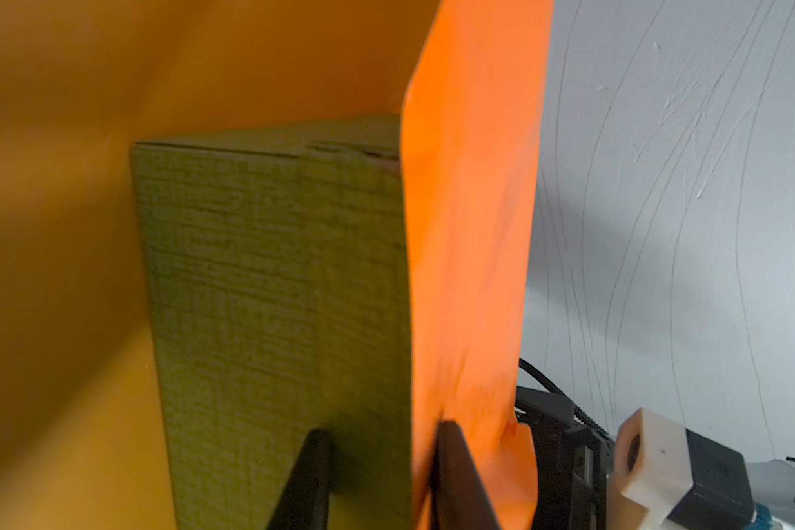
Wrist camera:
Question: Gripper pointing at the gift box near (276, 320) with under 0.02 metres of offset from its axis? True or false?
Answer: false

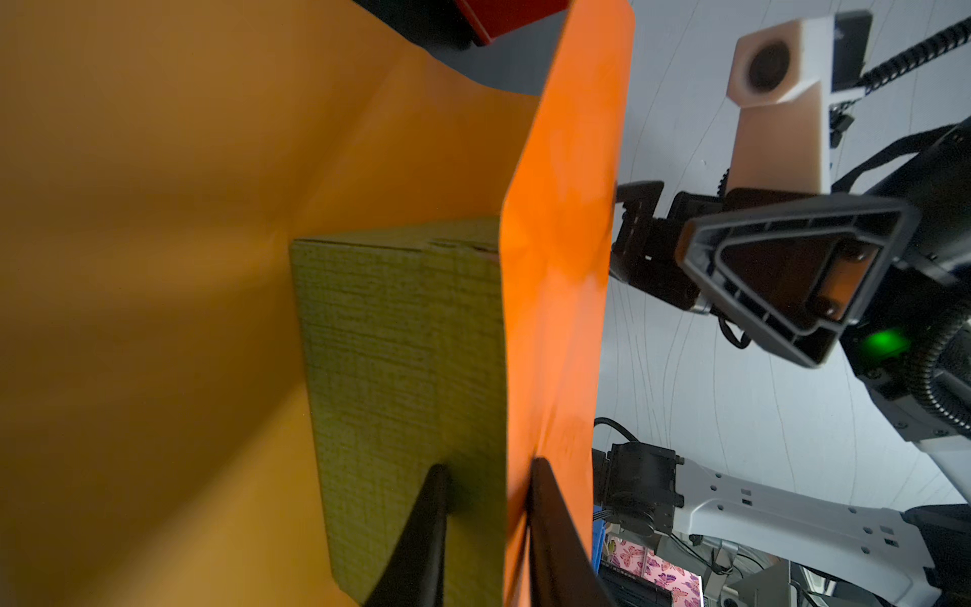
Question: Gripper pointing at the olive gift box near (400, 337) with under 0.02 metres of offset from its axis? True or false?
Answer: false

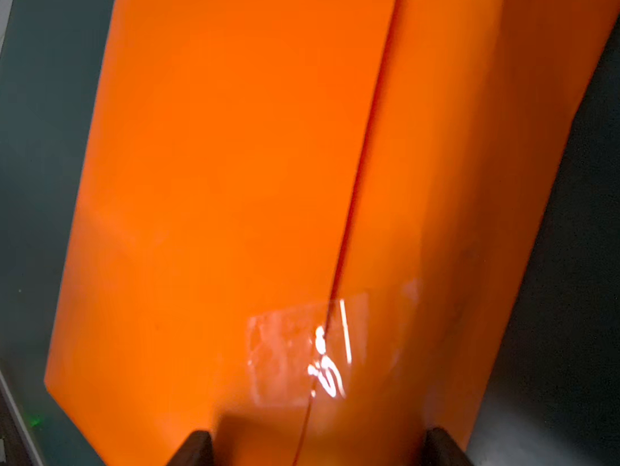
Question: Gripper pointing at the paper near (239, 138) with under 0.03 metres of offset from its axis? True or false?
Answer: false

